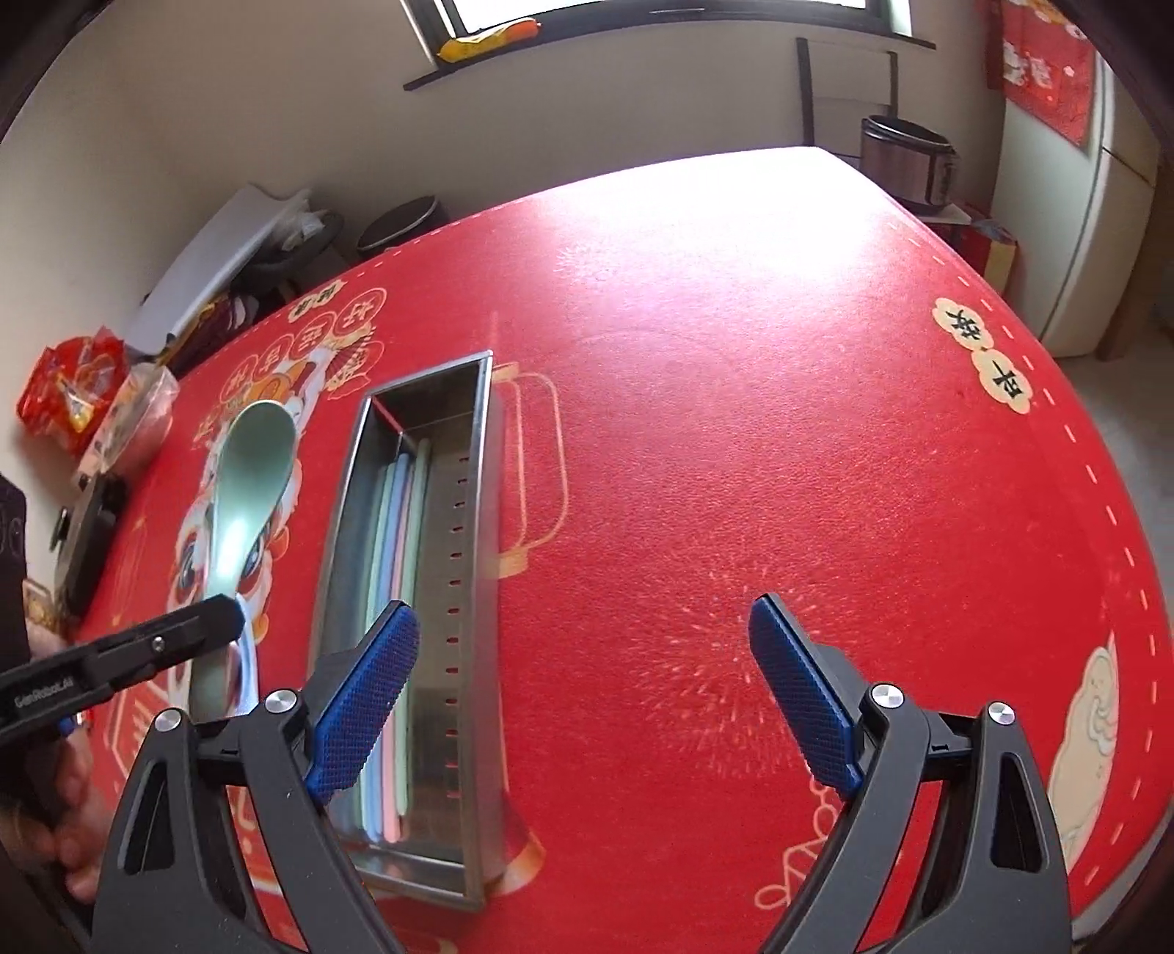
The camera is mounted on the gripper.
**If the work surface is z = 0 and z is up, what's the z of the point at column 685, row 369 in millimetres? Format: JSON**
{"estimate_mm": 0}

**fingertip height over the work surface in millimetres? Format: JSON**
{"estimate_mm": 76}

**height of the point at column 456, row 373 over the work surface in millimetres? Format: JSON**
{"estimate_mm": 35}

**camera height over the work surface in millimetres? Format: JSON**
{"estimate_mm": 202}

